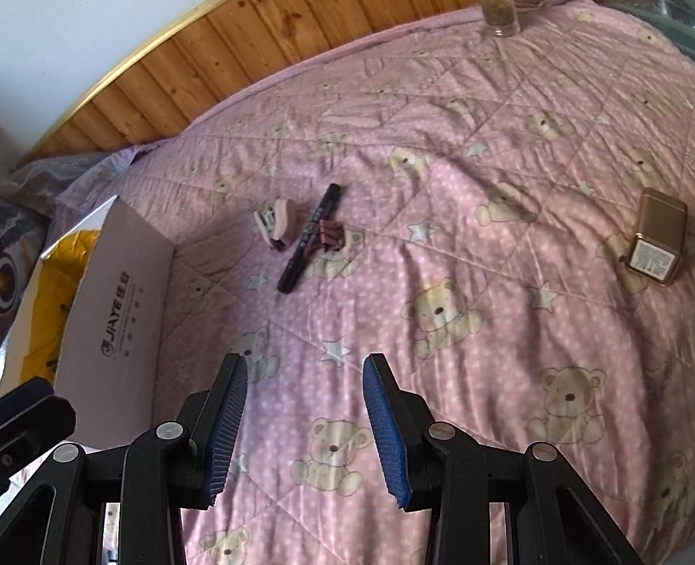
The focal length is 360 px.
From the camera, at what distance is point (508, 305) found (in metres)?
0.25

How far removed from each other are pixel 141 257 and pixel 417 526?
40.2cm

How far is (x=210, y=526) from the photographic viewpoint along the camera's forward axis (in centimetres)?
23.5

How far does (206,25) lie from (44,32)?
409 mm

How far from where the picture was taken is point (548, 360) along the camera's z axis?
8.65 inches

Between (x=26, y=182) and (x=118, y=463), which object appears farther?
(x=26, y=182)

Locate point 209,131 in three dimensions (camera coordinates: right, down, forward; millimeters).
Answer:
(-273, -307, 635)

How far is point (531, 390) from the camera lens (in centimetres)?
21.4

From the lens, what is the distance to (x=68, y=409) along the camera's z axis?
0.10 meters

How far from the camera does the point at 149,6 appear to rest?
45.6 cm

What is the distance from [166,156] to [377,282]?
1.966 feet

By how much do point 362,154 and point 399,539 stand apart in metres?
0.39

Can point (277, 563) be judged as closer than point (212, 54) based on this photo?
Yes

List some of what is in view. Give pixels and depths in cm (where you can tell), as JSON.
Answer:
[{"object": "white cardboard box", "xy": [121, 304], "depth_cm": 32.6}, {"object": "pink stapler", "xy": [274, 223], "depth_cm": 37.7}, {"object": "gold tin", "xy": [657, 245]}, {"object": "pink binder clip", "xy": [331, 238], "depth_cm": 34.7}]

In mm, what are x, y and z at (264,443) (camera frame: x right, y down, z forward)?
(-65, 133, 266)

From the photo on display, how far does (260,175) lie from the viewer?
472 millimetres

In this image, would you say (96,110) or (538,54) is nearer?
(538,54)

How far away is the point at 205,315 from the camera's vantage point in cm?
36.8
